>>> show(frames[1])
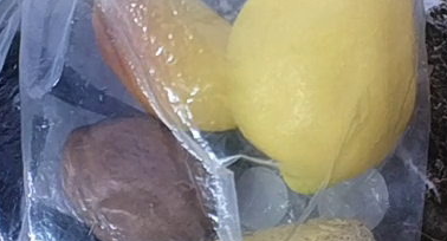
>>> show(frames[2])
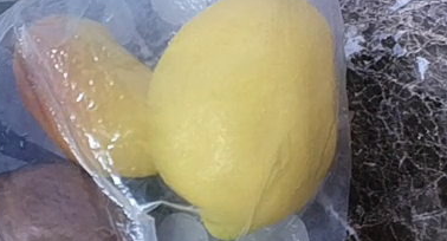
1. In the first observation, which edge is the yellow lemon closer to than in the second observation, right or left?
Right.
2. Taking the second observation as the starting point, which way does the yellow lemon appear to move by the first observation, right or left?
Right.
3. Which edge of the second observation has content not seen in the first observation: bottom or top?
Top.
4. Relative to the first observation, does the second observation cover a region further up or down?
Up.
